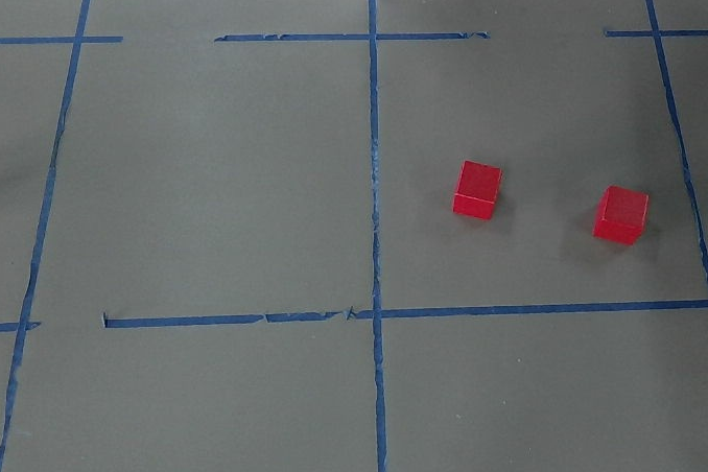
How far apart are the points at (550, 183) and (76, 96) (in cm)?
62.1
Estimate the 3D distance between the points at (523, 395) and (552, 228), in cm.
21.0
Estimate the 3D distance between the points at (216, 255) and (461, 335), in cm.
30.4
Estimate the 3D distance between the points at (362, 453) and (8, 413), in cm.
38.3
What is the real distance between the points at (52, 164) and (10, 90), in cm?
13.2
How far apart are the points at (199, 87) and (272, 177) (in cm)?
17.4
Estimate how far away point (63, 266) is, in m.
0.84
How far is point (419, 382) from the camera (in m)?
0.81
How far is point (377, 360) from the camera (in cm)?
81.2
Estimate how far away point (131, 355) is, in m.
0.81
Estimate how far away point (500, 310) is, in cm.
84.0
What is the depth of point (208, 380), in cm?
79.6
